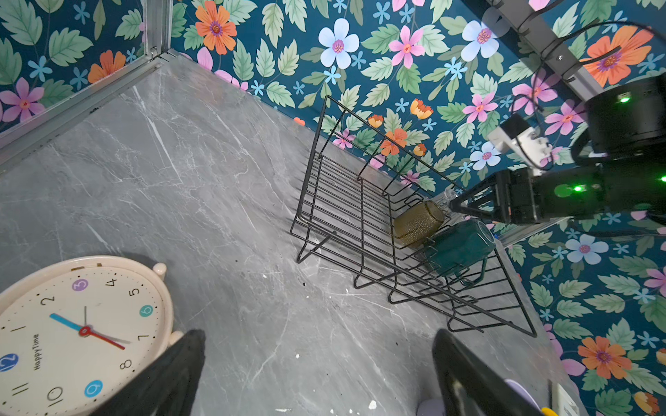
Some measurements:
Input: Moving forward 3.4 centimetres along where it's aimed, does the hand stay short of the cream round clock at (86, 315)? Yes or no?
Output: yes
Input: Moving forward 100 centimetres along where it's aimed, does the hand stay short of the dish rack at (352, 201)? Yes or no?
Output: no
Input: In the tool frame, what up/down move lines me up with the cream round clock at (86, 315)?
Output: down by 78 millimetres
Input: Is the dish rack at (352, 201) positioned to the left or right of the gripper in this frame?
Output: right
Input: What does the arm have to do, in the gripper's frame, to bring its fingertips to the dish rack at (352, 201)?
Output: right by 80 millimetres, down by 130 millimetres, forward by 415 millimetres
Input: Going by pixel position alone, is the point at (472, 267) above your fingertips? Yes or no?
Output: yes
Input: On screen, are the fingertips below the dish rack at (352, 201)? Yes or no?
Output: yes
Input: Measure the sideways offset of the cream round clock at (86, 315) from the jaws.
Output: left by 200 millimetres
